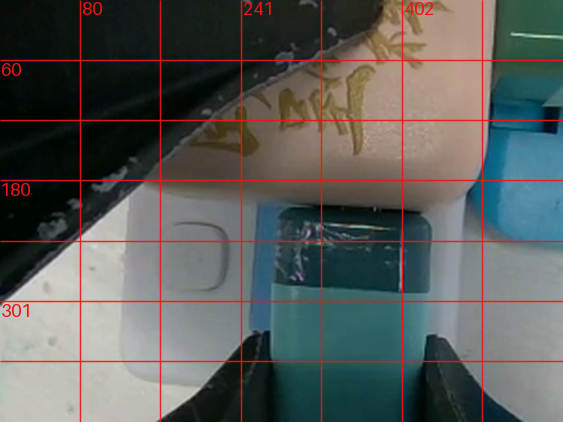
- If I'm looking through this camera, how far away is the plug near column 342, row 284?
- About 13 cm.
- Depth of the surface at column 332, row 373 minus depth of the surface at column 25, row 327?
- About -10 cm.
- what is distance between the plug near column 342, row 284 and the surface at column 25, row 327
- About 13 cm.
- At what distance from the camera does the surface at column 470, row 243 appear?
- About 18 cm.
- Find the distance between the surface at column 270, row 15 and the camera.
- About 9 cm.
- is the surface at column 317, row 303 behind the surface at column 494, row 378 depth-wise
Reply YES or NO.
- NO.
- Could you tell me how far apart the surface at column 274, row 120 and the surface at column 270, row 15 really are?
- About 3 cm.
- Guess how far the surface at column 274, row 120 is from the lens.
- About 12 cm.
